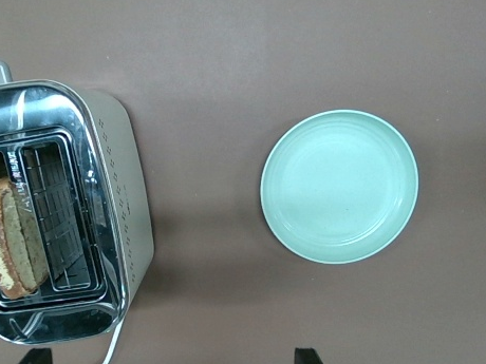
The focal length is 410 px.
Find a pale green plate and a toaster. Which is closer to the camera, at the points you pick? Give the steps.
Pale green plate: pixel (339, 180), depth ~ 53.2 cm
Toaster: pixel (60, 141), depth ~ 35.9 cm
Comparison: 35.9 < 53.2
Closer to the camera: toaster
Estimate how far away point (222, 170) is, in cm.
53.9
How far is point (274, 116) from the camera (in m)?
0.52
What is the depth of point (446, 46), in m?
0.50
